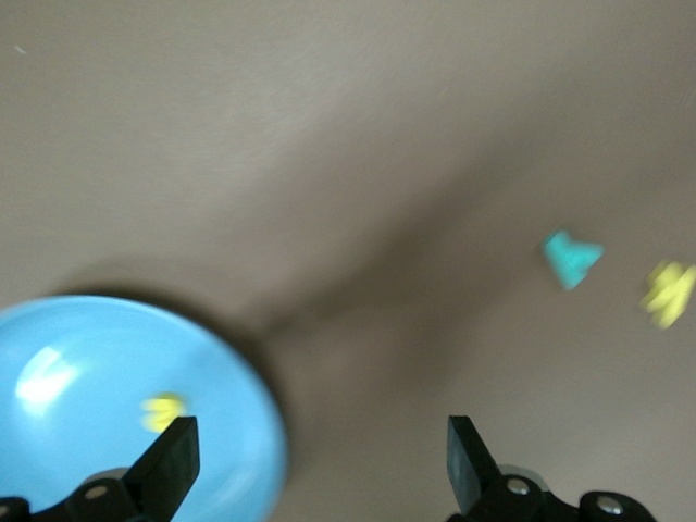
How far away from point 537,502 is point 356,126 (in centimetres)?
19.0

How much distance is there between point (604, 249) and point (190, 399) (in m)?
0.268

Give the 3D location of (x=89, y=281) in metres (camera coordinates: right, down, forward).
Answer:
(-0.152, 0.009, 0.244)

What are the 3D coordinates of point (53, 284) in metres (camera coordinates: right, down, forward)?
(-0.173, 0.011, 0.243)

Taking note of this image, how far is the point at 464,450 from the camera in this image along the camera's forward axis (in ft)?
0.411

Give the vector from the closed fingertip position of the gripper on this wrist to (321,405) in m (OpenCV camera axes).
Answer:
(-0.009, 0.028, 0.108)

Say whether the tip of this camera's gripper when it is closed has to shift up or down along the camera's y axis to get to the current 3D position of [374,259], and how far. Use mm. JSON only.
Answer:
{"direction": "up", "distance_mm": 66}

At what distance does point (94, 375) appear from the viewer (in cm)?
25.2

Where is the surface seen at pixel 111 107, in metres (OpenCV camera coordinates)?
(-0.126, -0.084, 0.220)

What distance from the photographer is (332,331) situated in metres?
0.259

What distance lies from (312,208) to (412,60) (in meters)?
0.095

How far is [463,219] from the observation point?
245mm

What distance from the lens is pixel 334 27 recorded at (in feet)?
0.707

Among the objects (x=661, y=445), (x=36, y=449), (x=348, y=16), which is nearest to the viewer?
(x=348, y=16)

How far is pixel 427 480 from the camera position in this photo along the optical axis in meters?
0.292

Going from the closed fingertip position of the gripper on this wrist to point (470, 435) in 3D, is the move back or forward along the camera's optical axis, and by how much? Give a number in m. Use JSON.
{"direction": "back", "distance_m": 0.032}

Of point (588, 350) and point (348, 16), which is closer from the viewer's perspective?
point (348, 16)

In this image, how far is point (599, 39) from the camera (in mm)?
223

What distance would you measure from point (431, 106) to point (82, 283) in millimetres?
223

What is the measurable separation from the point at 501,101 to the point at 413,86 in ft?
0.162

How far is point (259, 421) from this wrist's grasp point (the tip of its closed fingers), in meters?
0.103

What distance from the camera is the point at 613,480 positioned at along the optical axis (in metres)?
0.299

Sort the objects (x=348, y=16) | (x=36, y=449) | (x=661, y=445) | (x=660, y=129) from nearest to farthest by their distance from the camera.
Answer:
(x=348, y=16) → (x=660, y=129) → (x=36, y=449) → (x=661, y=445)

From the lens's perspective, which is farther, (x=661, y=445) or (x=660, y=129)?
(x=661, y=445)

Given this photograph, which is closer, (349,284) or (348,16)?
(348,16)

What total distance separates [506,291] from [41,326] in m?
0.272

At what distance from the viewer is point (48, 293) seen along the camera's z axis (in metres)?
0.244
